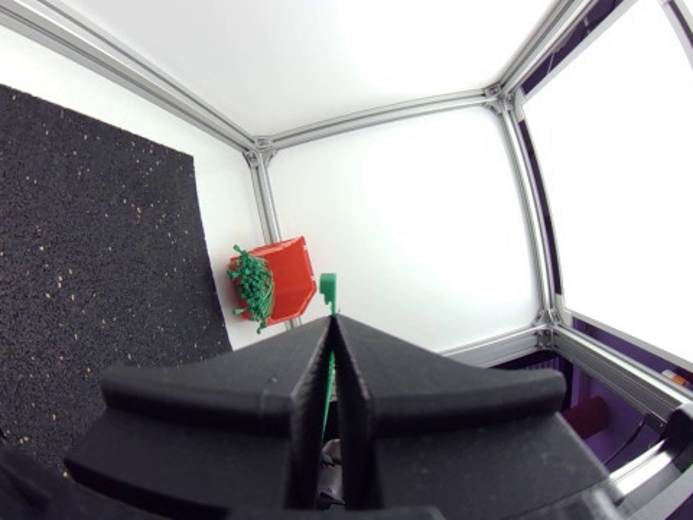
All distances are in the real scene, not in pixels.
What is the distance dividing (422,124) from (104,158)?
0.801 meters

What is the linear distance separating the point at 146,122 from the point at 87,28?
19.8cm

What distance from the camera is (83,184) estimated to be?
0.265 metres

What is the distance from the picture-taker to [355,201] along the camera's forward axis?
2.952ft

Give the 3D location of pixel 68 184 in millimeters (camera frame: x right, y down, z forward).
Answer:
(-288, -73, 243)

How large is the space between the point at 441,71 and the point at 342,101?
0.263 meters

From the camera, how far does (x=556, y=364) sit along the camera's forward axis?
95.53 inches

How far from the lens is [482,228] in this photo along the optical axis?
0.870 metres

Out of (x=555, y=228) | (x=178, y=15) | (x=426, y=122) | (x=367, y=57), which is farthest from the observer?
(x=426, y=122)

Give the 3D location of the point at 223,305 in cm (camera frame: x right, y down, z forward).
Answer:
(-22.7, 8.7, 57.2)

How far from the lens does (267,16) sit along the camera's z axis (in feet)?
1.222

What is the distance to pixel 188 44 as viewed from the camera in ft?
1.237

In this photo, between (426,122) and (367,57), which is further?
(426,122)

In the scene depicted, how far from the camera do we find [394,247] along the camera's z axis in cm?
90.0

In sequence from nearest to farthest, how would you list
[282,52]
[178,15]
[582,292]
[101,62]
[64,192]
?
1. [64,192]
2. [101,62]
3. [178,15]
4. [282,52]
5. [582,292]

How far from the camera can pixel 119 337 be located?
289 millimetres

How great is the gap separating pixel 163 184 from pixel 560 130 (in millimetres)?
839

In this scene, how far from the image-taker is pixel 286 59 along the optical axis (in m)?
0.511

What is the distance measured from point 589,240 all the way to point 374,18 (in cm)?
67.2

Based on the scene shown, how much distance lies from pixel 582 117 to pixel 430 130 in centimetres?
43.8

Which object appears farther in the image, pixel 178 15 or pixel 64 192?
pixel 178 15

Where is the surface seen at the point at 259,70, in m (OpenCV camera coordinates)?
(-0.162, -0.354, 0.523)

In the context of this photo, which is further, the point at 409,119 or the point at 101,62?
the point at 409,119
